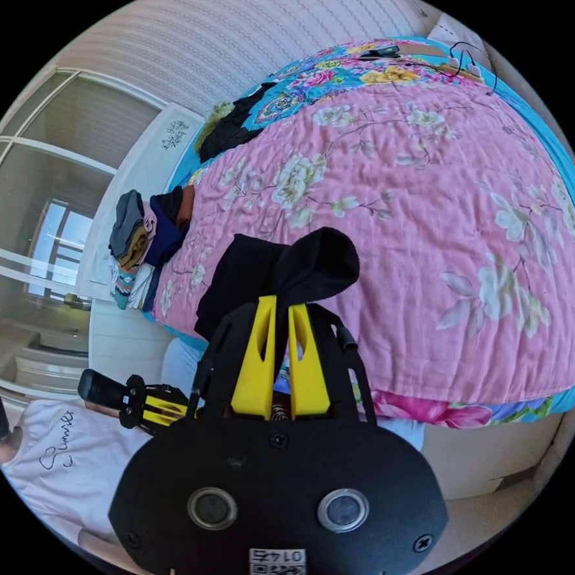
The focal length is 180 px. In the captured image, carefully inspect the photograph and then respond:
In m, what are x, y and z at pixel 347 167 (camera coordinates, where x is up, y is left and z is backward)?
(0.266, -0.136, -0.348)

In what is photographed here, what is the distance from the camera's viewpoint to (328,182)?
36.7 centimetres

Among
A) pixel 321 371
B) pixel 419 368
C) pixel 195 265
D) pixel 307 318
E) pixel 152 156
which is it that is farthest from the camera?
pixel 152 156

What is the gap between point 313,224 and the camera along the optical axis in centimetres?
35.8

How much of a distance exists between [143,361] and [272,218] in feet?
5.655

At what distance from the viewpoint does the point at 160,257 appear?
0.714 m

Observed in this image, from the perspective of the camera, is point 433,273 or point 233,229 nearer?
point 433,273

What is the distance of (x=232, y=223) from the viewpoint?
1.772ft

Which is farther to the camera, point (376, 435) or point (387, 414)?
point (387, 414)

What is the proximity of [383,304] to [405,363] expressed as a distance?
3.69 inches

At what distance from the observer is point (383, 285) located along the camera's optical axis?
0.263 m

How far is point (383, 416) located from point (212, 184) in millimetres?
949

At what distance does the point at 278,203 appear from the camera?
44.8 centimetres

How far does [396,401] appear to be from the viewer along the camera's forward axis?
0.228 meters

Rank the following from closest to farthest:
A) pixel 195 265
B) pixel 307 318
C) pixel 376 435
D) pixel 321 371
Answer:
pixel 376 435 → pixel 321 371 → pixel 307 318 → pixel 195 265

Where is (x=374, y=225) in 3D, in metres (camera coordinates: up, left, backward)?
(0.108, -0.151, -0.290)

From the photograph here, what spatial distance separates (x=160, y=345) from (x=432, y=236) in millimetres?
1928

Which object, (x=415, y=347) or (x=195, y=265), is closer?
(x=415, y=347)

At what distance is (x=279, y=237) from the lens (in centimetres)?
41.1

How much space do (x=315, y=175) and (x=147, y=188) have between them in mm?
1434

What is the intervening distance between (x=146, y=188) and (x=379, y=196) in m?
1.603

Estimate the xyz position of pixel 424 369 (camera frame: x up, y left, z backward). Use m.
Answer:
(-0.114, -0.200, -0.207)

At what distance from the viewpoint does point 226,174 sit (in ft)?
2.108
